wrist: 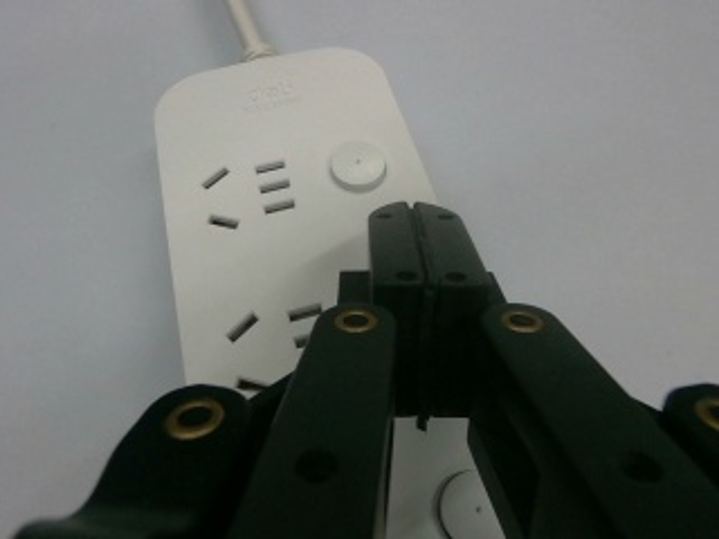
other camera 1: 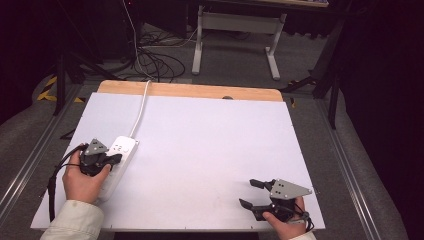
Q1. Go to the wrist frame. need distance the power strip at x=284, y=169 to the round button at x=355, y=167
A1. 20 mm

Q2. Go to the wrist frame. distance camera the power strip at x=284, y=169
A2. 132 mm

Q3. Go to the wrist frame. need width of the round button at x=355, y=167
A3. 15 mm

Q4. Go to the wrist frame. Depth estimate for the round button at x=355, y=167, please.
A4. 129 mm

